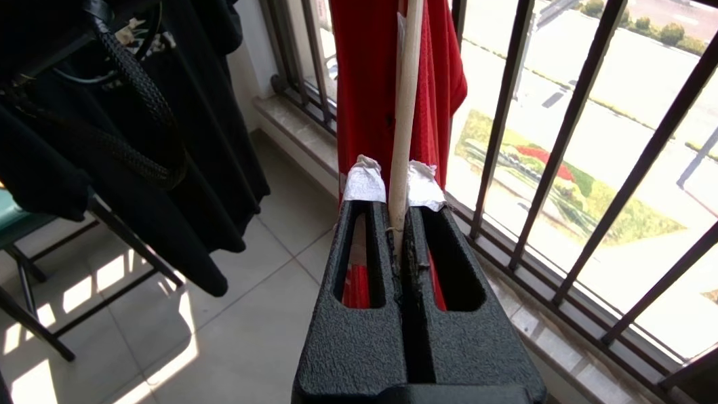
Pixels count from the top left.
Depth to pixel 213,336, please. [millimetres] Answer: 1421 mm, roughly.
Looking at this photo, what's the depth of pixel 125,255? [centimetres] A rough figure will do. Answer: Its depth is about 164 cm.
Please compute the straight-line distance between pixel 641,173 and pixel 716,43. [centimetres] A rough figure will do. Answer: 23 cm
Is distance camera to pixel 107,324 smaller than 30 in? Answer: No
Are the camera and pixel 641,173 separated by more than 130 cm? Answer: No
